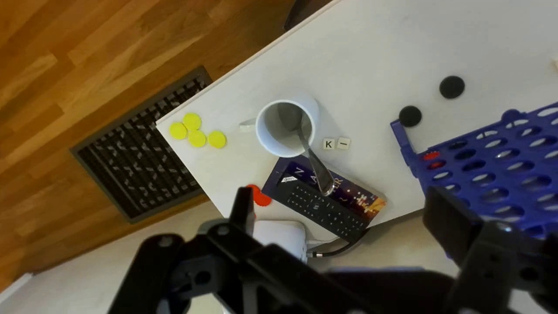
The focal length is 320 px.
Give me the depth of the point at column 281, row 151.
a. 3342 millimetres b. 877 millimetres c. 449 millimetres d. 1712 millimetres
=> c.
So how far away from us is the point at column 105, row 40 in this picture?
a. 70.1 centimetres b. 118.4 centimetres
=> b.
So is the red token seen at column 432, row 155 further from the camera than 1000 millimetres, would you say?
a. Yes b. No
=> b.
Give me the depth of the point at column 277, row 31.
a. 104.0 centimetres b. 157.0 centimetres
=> a.
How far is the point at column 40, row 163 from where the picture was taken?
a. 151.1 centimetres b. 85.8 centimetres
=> a.
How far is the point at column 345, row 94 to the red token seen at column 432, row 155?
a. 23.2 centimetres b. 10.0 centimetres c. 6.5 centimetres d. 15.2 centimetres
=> d.
